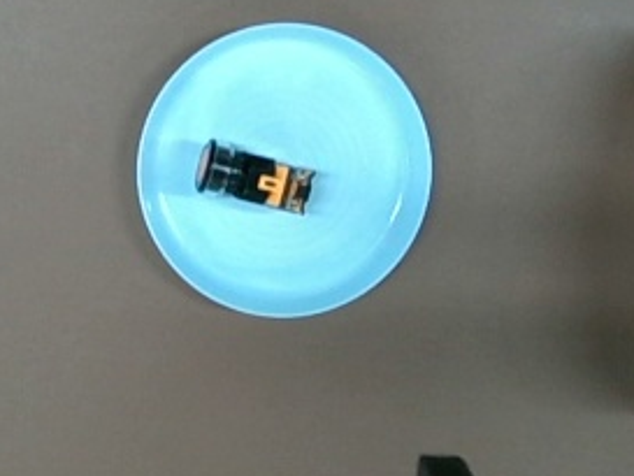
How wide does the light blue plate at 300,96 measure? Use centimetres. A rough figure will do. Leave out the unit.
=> 19
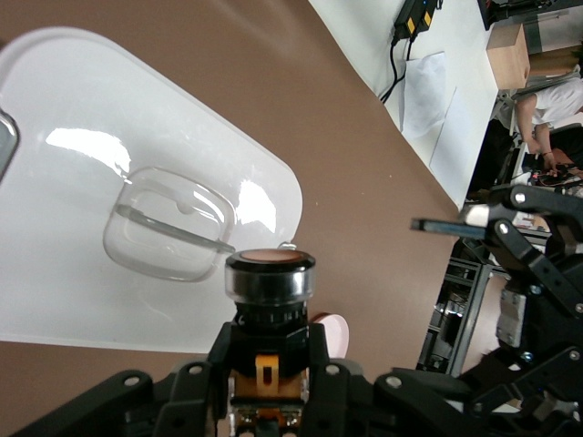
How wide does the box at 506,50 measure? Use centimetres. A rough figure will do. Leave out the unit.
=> 15
